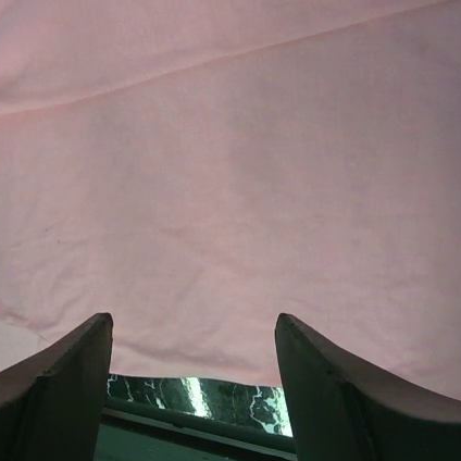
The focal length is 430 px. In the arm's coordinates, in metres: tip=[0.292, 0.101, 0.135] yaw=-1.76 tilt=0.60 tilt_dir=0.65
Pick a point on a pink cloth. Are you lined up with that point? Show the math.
Pink cloth: pixel (199, 169)
Spot straight below the gripper: (292, 210)
Gap right in the image ≈ -0.059 m
Gap up in the image ≈ 0.018 m
Image right, in the arm's axes = (cos(yaw), sin(yaw)) = (cos(-1.76), sin(-1.76)) = (-0.188, -0.982)
Image up, in the arm's axes = (-sin(yaw), cos(yaw)) = (0.982, -0.188)
Move = gap right × image right + gap up × image up = -0.059 × (-0.188, -0.982) + 0.018 × (0.982, -0.188) = (0.029, 0.055) m
New position = tip + move = (0.292, 0.101) + (0.029, 0.055) = (0.321, 0.156) m
Distance to move = √(0.029² + 0.055²) = 0.062 m
Lined up (within 0.02 m)? 0.062 ≥ 0.02, so no
